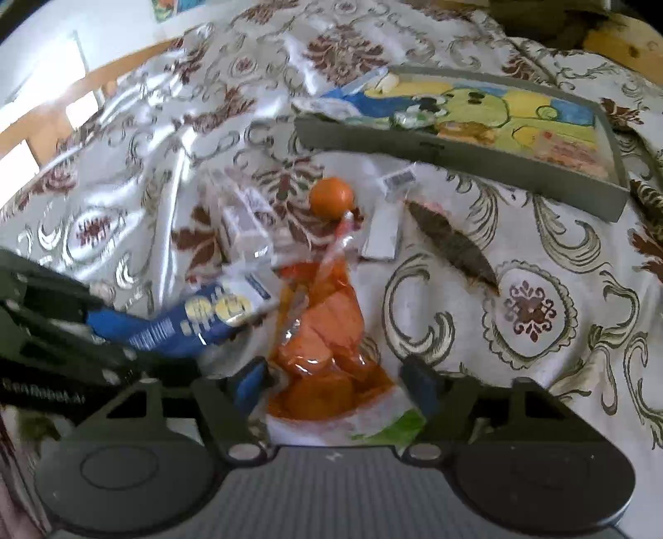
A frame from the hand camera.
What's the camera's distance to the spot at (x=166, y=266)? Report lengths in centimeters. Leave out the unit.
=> 20.5
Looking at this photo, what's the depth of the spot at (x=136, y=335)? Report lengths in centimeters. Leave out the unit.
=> 15.0
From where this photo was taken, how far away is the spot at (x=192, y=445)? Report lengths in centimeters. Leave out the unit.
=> 5.4
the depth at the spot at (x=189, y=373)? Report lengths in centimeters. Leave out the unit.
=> 15.3
